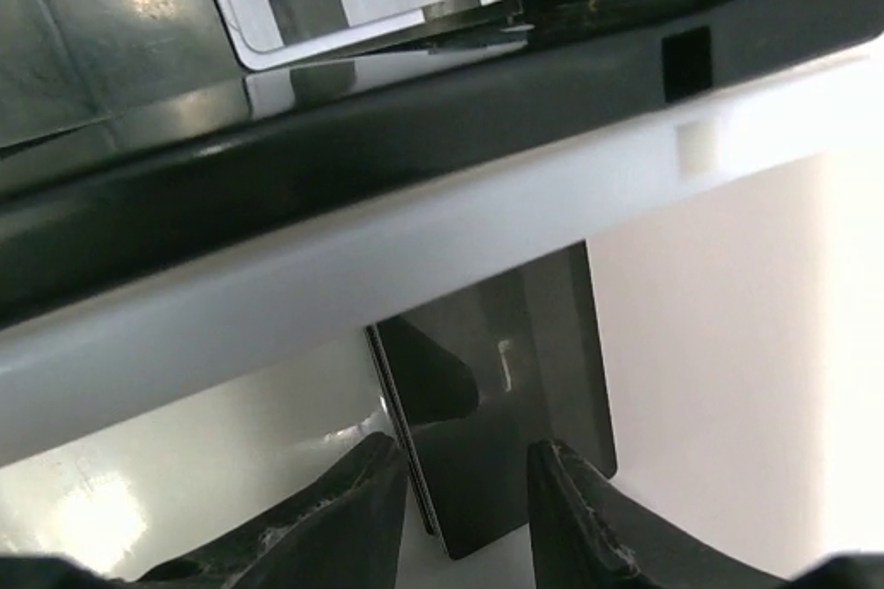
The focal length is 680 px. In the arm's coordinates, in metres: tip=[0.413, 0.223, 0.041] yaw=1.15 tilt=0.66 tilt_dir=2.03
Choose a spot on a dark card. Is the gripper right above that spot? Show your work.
Dark card: pixel (509, 384)
Going straight down, the gripper lands at: (444, 423)
Error right in the image ≈ 0.016 m
Error up in the image ≈ 0.007 m
Image right, in the arm's axes = (cos(yaw), sin(yaw)) = (cos(1.15), sin(1.15)) = (0.408, 0.913)
Image up, in the arm's axes = (-sin(yaw), cos(yaw)) = (-0.913, 0.408)
Move = error right × image right + error up × image up = 0.016 × (0.408, 0.913) + 0.007 × (-0.913, 0.408) = (0.000, 0.017) m
Goal = tip + move = (0.413, 0.223) + (0.000, 0.017) = (0.413, 0.240) m
Distance to move = √(0.000² + 0.017²) = 0.017 m
Lined up (within 0.02 m)? 0.017 < 0.02, so yes
